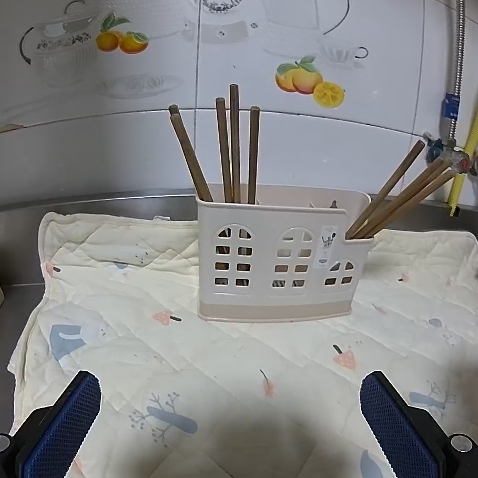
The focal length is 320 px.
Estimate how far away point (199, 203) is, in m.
0.299
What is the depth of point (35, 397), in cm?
25.3
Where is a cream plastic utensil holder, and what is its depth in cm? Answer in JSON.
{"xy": [278, 257], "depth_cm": 33.1}
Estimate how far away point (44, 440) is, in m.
0.066
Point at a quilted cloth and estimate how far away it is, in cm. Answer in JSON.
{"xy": [231, 457], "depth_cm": 23.4}
